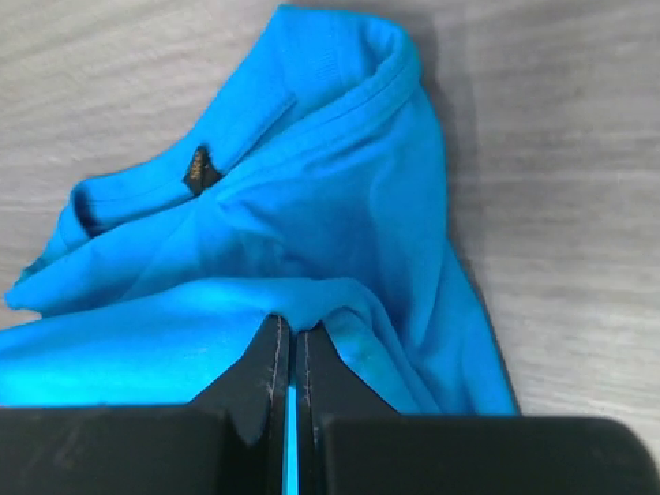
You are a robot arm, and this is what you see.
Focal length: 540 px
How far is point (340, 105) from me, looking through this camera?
About 15.0cm from the camera.
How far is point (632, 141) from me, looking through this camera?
About 13.5cm from the camera.
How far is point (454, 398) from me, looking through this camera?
About 17.0cm from the camera.
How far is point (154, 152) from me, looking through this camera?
About 22.3cm from the camera.
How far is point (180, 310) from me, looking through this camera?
About 17.6cm from the camera.
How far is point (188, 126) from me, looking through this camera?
About 20.9cm from the camera.
